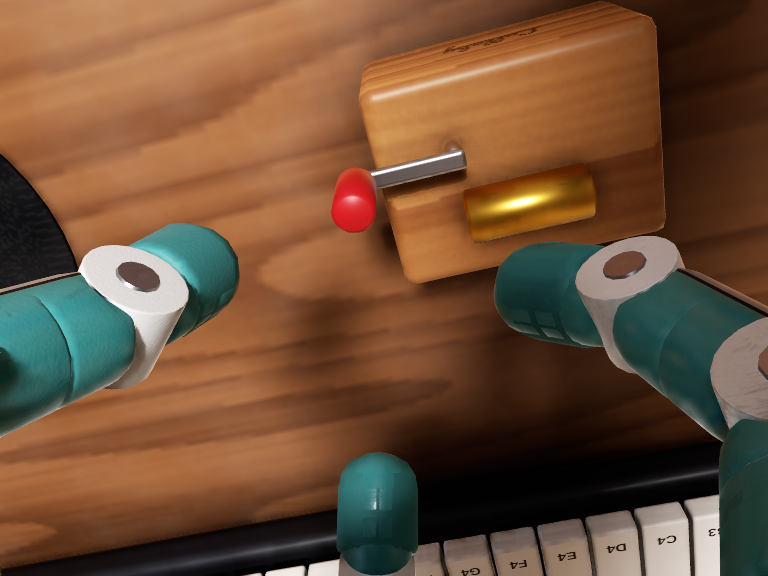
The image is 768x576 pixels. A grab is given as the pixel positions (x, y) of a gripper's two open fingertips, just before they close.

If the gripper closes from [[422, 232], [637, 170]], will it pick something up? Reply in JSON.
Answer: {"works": true}

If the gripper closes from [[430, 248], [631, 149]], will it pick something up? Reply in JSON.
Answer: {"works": true}

